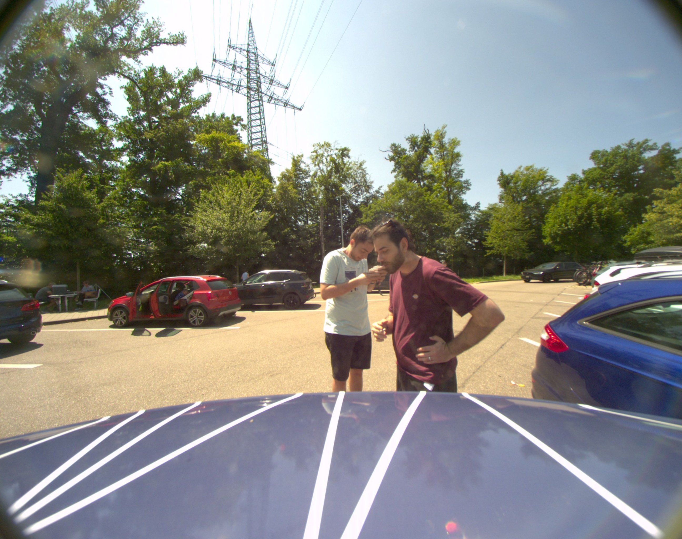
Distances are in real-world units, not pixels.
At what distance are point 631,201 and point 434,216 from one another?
45273 millimetres

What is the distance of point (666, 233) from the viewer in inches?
561

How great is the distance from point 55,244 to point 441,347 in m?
16.7

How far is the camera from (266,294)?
9515 mm

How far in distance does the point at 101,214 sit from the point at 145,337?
10.2 meters

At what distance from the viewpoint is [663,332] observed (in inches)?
49.3

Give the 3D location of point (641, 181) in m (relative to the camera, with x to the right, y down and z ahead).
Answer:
(55.78, -16.92, 44.61)

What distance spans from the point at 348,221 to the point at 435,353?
29363mm

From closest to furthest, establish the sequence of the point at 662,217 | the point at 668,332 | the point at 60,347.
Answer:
the point at 668,332 → the point at 60,347 → the point at 662,217

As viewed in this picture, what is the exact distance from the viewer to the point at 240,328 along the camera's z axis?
722 cm

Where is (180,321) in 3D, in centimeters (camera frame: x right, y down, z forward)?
(-458, 140, 679)

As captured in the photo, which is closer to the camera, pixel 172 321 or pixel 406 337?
pixel 406 337

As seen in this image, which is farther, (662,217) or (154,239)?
(154,239)

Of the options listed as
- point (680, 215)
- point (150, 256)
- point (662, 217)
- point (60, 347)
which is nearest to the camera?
point (60, 347)

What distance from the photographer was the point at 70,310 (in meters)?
11.8

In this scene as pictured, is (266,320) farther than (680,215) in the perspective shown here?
No

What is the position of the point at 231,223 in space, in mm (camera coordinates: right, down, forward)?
(-7492, -3292, 16164)

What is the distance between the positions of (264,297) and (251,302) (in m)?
0.60

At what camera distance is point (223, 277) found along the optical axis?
2203 cm

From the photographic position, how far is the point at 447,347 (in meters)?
1.13

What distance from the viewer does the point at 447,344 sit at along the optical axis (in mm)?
1118

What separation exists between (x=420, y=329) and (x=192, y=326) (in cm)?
754

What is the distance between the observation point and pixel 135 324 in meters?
6.98
